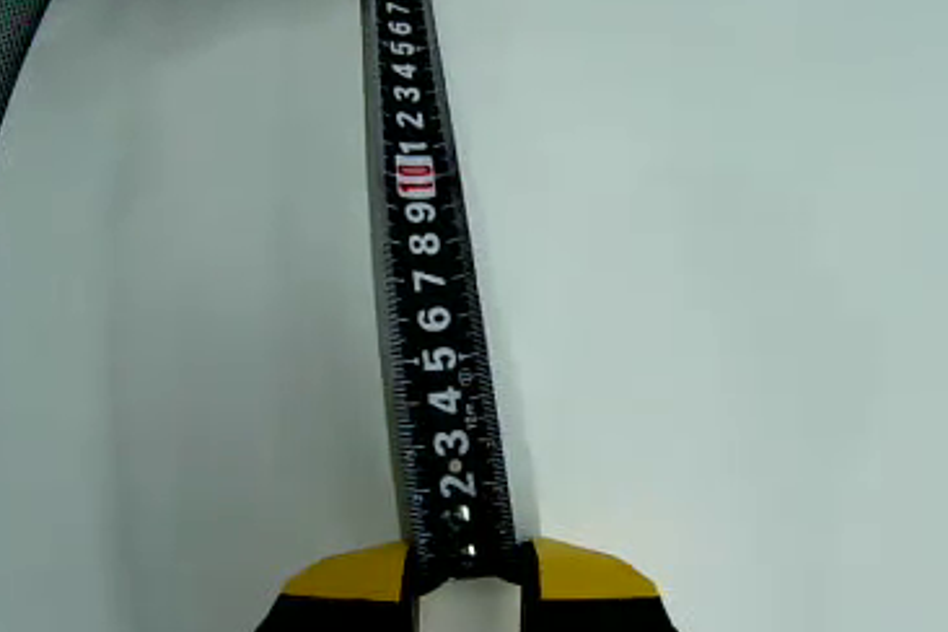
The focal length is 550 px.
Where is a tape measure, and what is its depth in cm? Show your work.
Location: (433, 350)
Opposite edges: (379, 256), (469, 243)
Size in the image = √((469 - 379)² + (256 - 243)²) = 91 px
Actual size ≈ 2.2 cm
Depth = focal length × actual size / size in the image = 550 × 2.2 / 91 = 13.3 cm
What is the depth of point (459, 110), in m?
0.161
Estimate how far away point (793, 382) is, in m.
0.132
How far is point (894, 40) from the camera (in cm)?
17.0
